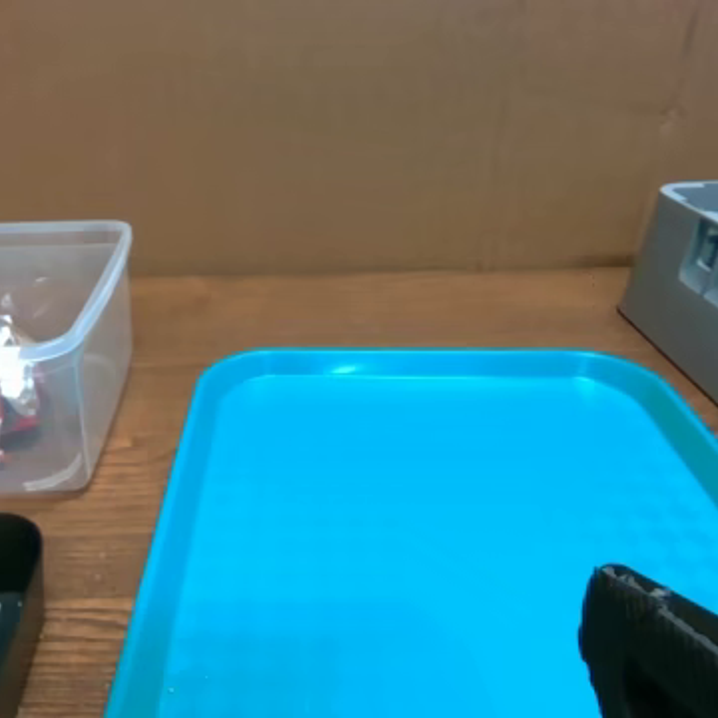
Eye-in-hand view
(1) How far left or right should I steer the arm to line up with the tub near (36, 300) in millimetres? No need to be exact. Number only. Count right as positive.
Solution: -176
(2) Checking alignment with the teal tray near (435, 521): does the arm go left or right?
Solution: right
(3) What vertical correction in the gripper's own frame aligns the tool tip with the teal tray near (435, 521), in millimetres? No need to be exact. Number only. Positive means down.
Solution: 149
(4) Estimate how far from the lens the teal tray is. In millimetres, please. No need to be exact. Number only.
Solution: 334
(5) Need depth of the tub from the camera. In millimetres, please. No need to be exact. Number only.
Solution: 472
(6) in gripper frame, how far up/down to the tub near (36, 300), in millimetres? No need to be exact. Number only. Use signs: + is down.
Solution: 95
